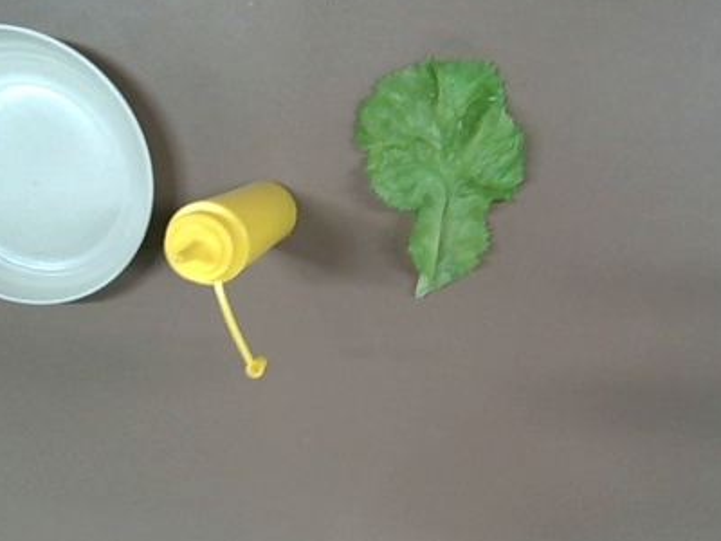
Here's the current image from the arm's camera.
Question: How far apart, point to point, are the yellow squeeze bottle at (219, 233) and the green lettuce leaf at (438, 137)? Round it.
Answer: ~18 cm

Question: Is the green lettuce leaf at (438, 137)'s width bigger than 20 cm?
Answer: nope

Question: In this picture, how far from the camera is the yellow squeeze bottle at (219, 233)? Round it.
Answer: ~40 cm

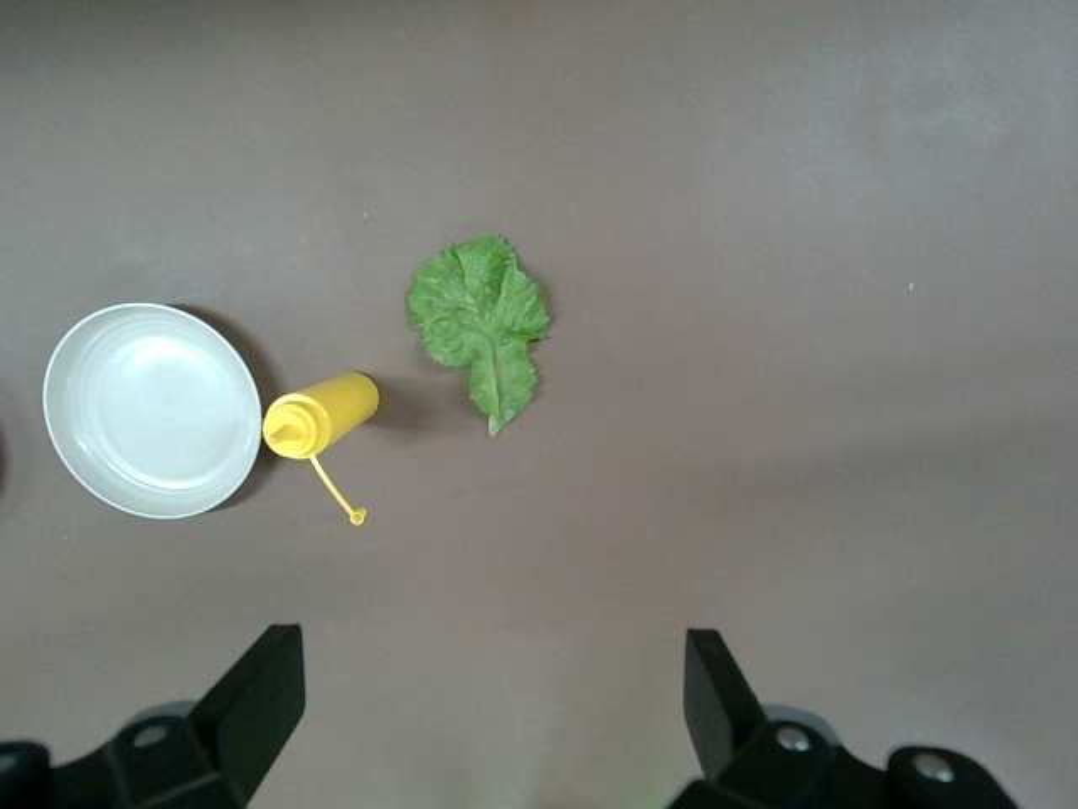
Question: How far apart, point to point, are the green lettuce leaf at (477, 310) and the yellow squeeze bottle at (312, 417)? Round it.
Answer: ~18 cm

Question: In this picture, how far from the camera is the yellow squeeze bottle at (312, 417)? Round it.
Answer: ~47 cm

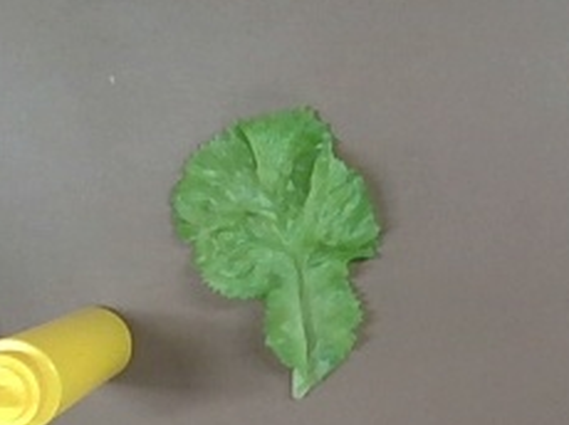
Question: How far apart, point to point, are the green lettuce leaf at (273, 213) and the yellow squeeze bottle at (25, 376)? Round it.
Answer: ~18 cm

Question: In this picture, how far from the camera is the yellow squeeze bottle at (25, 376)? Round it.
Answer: ~47 cm

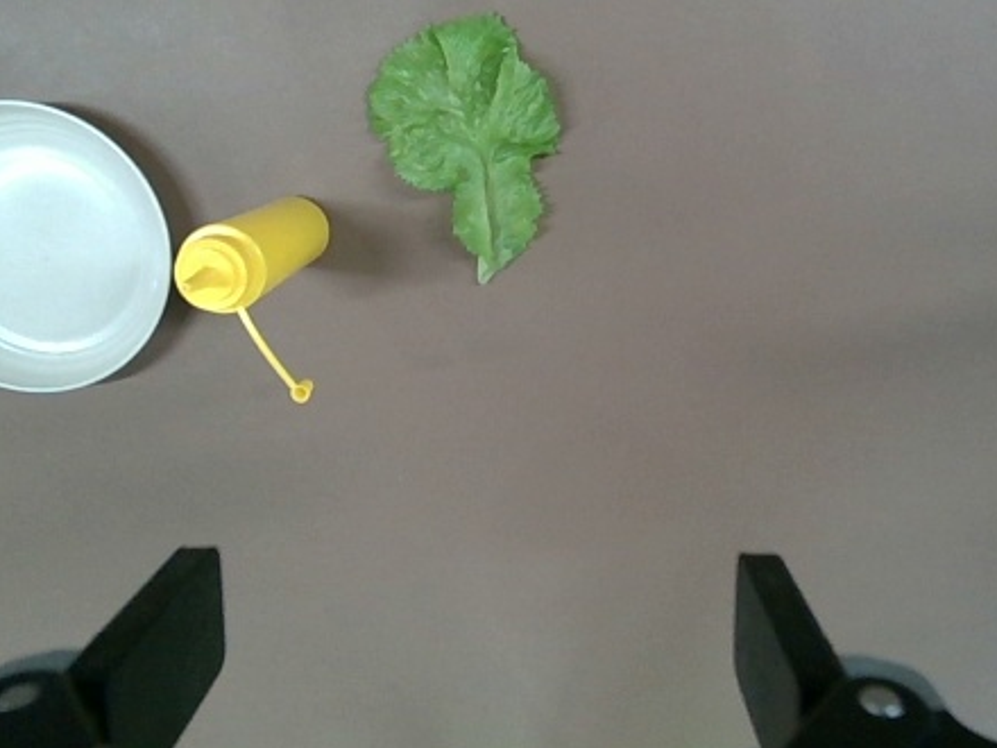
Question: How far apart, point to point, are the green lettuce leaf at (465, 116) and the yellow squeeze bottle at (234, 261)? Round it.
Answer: ~18 cm

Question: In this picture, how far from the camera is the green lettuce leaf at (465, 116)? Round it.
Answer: ~57 cm

